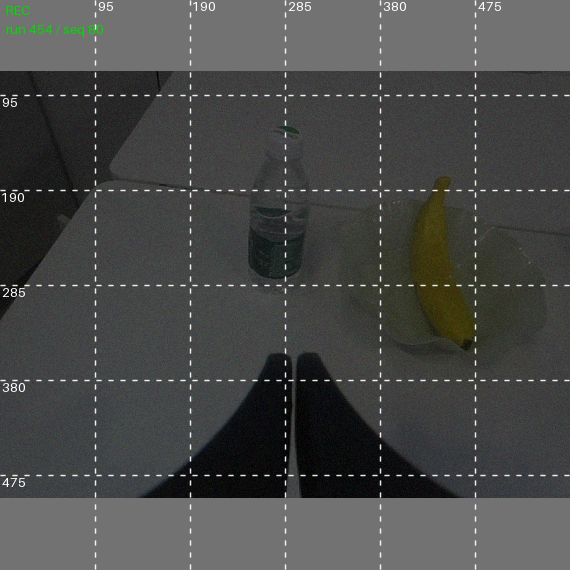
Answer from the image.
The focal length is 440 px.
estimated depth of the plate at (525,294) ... 44.1 centimeters.
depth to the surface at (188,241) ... 52.1 centimeters.
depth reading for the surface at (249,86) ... 83.3 centimeters.
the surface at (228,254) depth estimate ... 51.0 centimeters.
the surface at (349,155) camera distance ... 69.2 centimeters.
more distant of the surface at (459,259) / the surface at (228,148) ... The surface at (228,148).
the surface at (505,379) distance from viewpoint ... 42.2 centimeters.
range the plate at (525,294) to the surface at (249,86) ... 62.2 centimeters.
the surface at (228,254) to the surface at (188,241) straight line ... 5.3 centimeters.
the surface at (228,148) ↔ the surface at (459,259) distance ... 37.6 centimeters.
